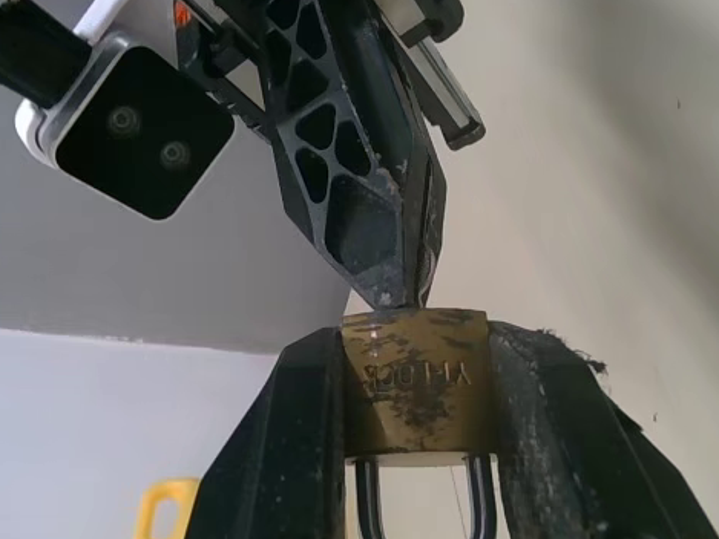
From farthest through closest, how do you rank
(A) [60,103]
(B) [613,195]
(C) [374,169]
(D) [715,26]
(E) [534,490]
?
(B) [613,195] → (D) [715,26] → (A) [60,103] → (C) [374,169] → (E) [534,490]

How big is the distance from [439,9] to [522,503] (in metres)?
0.104

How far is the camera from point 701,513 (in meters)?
0.061

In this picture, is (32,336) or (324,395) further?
(32,336)

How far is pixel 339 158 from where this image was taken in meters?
0.105

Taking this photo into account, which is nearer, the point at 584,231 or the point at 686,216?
the point at 686,216

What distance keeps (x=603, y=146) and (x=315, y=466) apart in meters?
0.226

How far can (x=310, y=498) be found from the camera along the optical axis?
6.1 centimetres

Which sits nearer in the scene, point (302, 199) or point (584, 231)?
point (302, 199)

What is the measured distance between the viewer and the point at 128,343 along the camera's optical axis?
0.751m

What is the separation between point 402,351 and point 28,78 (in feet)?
0.382

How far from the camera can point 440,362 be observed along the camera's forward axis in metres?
0.089

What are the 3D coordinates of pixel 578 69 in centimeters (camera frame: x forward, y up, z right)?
(27.2, 9.0, 9.8)

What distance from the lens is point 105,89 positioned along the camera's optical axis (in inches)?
5.82

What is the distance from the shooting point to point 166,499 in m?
0.552

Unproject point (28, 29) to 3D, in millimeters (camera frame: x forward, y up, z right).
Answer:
(141, 56, -77)

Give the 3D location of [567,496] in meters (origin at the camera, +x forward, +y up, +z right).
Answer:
(0.062, -0.024, 0.022)

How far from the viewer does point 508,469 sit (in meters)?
0.085

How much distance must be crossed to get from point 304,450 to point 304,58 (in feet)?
0.260

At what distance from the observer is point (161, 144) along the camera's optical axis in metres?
0.162

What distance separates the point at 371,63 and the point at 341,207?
0.027 meters

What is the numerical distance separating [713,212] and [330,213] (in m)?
0.143

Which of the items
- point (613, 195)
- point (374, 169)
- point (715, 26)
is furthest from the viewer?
point (613, 195)
